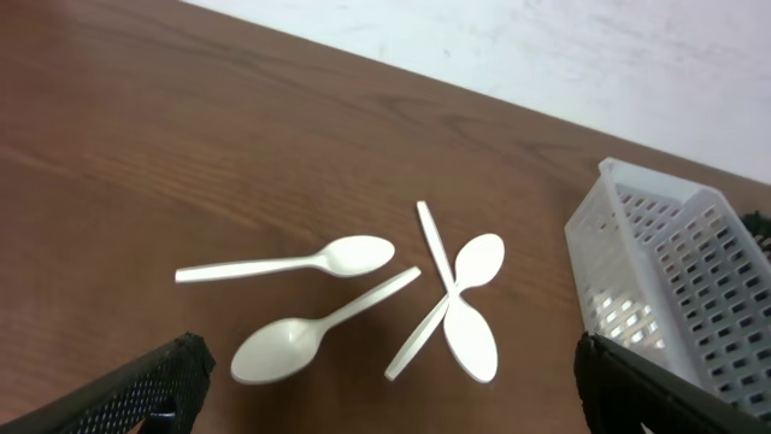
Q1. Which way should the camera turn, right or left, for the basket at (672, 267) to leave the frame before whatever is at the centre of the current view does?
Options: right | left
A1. left

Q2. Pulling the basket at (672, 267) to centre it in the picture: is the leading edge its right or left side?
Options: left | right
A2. left

